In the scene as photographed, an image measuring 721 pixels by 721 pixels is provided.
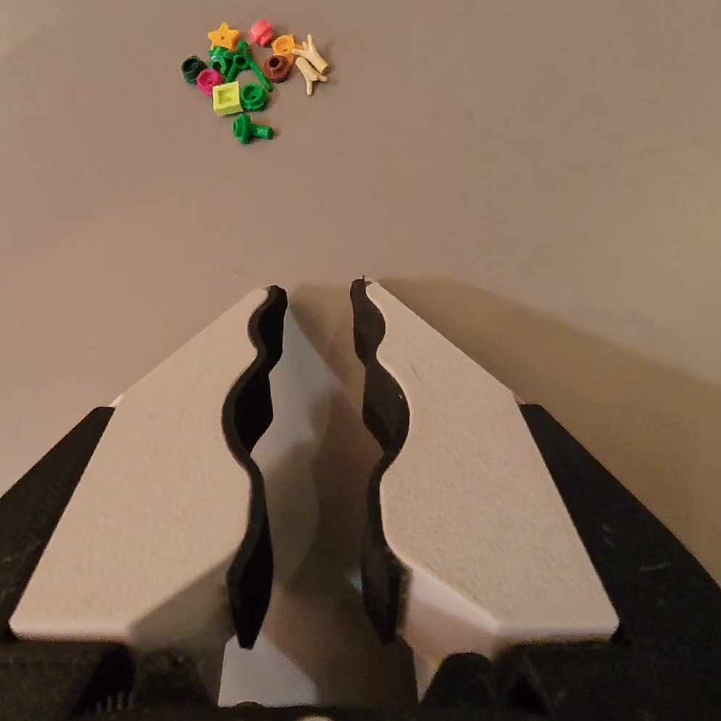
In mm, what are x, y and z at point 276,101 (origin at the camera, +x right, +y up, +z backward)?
(-26, 76, -170)

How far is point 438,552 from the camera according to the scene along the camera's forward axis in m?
0.07

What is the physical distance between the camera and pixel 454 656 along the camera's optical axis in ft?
0.20

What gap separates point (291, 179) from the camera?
16.4cm

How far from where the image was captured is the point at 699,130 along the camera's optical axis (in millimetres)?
150

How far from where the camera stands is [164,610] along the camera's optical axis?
0.06m

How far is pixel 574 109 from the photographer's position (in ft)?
0.51

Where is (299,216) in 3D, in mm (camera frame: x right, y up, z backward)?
(-18, 40, -162)

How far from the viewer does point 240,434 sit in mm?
97

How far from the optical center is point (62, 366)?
16.2 centimetres

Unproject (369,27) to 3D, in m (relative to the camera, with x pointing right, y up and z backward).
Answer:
(0.001, 0.098, -0.171)

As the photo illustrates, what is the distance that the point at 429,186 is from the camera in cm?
15.8
